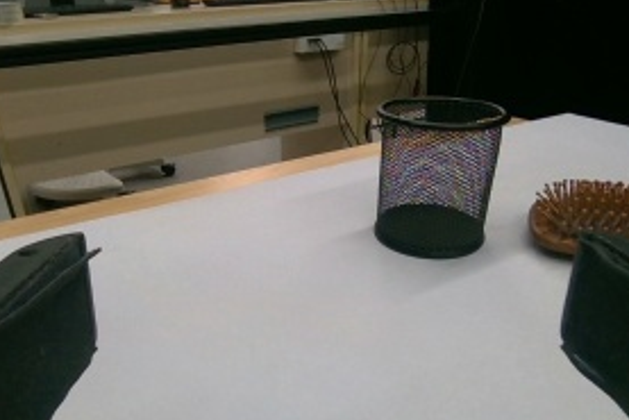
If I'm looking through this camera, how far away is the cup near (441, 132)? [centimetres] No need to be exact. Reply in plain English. The z-distance from the camera to the cup near (441, 132) is 31 centimetres.
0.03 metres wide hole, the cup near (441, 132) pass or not No.
